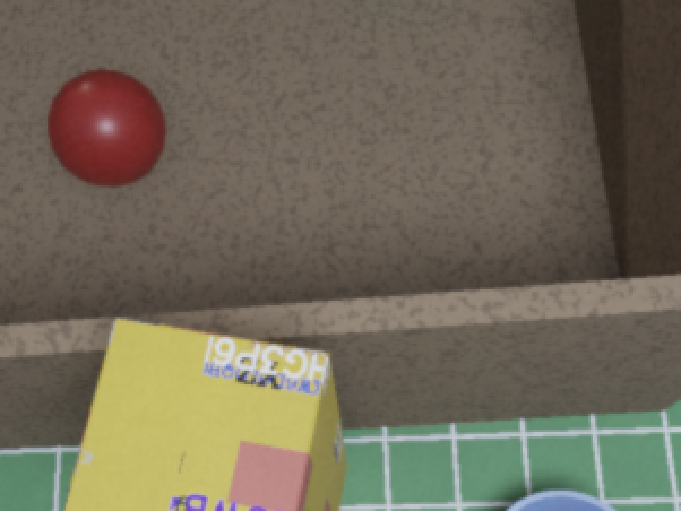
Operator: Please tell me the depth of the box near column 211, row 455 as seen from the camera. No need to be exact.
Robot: 9 inches.
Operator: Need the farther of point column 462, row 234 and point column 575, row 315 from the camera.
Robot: Point column 462, row 234.
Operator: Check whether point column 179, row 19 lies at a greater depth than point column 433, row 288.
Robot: Yes.
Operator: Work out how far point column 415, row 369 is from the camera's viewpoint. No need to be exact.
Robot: 14 inches.
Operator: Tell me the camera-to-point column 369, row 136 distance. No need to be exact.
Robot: 21 inches.
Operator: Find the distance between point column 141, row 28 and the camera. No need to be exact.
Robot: 22 inches.
